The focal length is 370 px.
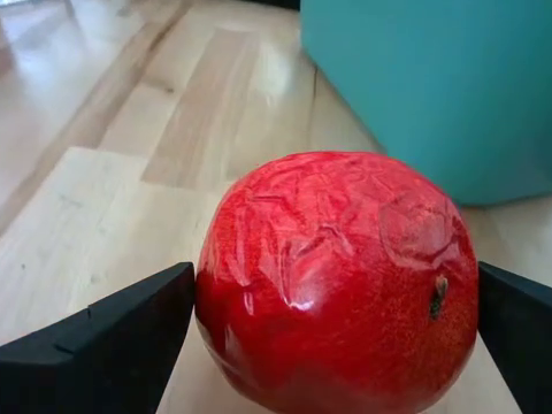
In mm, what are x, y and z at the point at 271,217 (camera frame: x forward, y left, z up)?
(87, 1, -3)

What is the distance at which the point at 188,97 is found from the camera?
0.856 feet

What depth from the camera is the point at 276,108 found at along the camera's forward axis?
265 millimetres

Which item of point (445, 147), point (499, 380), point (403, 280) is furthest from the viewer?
point (445, 147)

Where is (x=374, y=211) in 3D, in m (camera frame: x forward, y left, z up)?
(0.083, -0.022, -0.001)

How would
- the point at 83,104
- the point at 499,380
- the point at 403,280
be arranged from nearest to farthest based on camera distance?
the point at 403,280
the point at 499,380
the point at 83,104

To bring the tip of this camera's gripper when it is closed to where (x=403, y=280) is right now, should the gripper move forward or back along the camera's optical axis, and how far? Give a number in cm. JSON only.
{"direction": "back", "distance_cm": 3.2}

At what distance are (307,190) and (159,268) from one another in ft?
0.327

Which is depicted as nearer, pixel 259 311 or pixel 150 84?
pixel 259 311

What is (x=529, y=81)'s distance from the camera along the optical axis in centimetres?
14.6

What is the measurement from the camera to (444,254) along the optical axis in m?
0.083

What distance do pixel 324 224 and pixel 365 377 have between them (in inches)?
1.29

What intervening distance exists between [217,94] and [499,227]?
0.202 m

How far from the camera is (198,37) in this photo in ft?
1.072

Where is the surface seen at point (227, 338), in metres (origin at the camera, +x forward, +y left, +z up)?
(0.085, 0.011, -0.030)

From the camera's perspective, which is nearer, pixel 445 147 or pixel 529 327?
pixel 529 327

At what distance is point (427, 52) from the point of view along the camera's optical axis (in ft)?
0.582

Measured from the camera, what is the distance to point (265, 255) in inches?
3.23

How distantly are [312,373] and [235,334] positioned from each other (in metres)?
0.019

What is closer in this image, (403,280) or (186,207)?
(403,280)

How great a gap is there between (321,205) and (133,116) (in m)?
0.190

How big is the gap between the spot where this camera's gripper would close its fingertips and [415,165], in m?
0.132

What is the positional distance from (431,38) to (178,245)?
153 millimetres

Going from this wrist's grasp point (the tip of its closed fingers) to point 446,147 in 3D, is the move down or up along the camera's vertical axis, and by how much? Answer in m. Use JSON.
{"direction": "up", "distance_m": 0.051}

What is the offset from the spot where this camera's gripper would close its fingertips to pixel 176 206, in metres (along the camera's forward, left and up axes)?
(0.083, 0.067, 0.020)

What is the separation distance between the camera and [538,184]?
21.0 centimetres

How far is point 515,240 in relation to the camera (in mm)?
199
